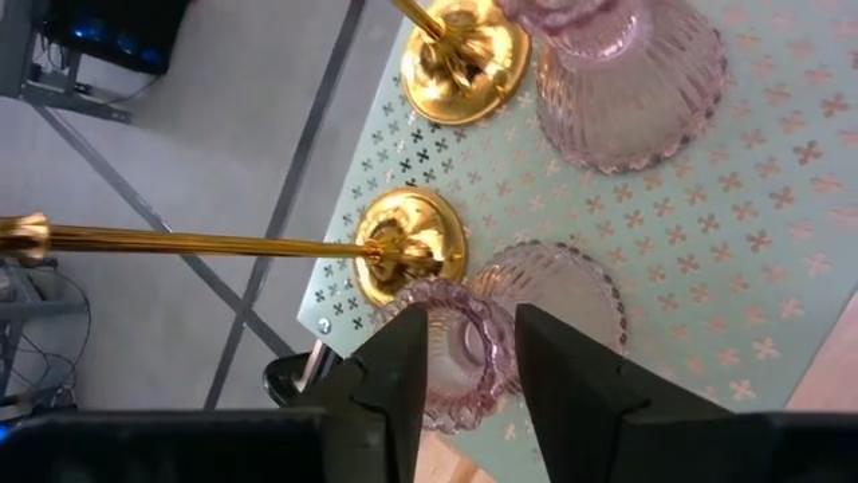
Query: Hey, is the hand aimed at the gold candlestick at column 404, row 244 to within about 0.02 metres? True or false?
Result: false
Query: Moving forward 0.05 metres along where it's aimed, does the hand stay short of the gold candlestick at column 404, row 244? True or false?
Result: true
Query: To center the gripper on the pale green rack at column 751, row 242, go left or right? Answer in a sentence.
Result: The answer is right.
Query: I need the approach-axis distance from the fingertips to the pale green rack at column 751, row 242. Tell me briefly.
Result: Close to 0.048 metres.
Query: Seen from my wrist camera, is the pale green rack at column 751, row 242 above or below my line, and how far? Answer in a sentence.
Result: Shift 0.004 metres up to line up.
